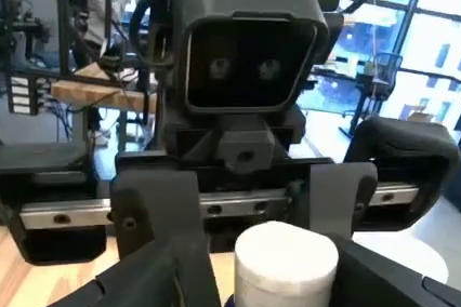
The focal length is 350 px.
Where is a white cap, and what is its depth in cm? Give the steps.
Position in the image: (287, 255)
Endpoints: (236, 273), (329, 294)
Size in the image = √((329 − 236)² + (294 − 273)²) = 95 px
True size ≈ 2.3 cm
Depth = focal length × true size ÷ size in the image = 350 × 2.3 ÷ 95 = 8.5 cm
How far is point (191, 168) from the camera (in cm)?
13.9
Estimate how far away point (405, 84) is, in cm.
449.4
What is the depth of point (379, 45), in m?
4.242
